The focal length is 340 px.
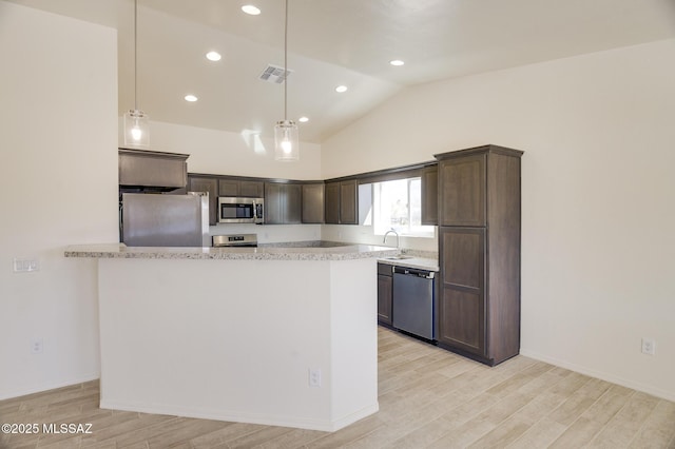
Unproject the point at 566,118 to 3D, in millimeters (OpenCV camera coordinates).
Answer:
(2215, -1024, 3297)

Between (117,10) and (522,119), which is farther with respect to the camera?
(522,119)

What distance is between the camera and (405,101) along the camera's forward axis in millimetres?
4949

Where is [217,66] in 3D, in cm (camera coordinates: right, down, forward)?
(-138, -182, 394)

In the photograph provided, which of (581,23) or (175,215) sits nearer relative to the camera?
(581,23)

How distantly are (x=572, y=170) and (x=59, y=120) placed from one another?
185 inches

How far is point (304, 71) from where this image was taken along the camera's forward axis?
164 inches

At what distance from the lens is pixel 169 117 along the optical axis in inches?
200

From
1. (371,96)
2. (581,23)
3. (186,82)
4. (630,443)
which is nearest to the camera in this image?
(630,443)

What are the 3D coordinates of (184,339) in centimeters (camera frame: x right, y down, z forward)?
(-112, 85, 250)

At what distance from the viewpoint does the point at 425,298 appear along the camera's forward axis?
12.9 feet

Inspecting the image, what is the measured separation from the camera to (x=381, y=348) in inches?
152

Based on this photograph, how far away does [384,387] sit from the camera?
2.94 meters

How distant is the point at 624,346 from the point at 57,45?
563 centimetres

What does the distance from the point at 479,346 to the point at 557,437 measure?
1160mm

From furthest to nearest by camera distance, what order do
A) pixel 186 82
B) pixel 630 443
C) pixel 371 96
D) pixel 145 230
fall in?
pixel 371 96, pixel 186 82, pixel 145 230, pixel 630 443

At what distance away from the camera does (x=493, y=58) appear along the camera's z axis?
3.43 metres

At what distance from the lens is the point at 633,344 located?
2.96 m

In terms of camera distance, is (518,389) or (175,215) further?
(175,215)

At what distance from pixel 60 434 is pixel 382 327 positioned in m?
3.42

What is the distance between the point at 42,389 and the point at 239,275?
2147 mm

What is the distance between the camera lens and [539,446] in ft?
7.20

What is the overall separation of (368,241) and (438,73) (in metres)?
2.70
